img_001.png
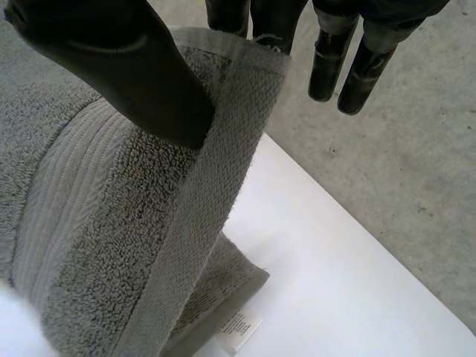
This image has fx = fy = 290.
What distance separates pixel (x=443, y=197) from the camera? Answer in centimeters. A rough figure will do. Around 54 centimeters.
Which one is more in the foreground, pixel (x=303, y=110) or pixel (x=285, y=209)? The nearer one is pixel (x=285, y=209).
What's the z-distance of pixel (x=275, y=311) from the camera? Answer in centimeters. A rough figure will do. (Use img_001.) 34 centimeters or so.
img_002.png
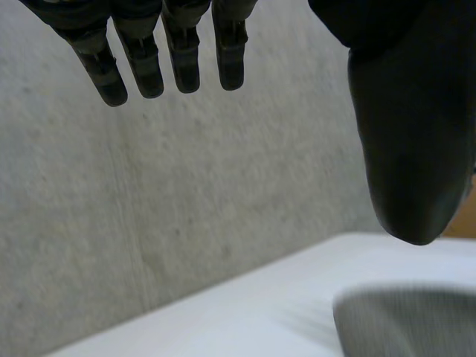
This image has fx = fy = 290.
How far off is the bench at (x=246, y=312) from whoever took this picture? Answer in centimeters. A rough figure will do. Roughly 54 centimeters.
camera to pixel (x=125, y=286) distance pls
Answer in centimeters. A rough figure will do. Approximately 61 centimeters.
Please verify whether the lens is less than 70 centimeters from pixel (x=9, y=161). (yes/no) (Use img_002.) yes
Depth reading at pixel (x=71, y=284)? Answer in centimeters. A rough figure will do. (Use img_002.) Close to 56 centimeters.
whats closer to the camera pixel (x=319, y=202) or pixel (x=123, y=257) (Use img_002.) Pixel (x=123, y=257) is nearer the lens.
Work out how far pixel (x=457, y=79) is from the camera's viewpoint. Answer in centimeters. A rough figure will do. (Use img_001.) I'd estimate 50 centimeters.
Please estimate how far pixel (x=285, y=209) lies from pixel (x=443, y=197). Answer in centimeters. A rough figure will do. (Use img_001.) It comes to 30 centimeters.
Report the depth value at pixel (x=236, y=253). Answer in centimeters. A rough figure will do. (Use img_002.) About 75 centimeters from the camera.
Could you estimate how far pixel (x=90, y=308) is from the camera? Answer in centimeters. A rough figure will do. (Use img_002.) I'd say 57 centimeters.
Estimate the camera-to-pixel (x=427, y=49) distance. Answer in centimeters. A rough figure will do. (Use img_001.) Looks like 52 centimeters.
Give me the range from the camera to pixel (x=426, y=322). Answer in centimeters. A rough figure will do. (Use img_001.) It's about 47 centimeters away.
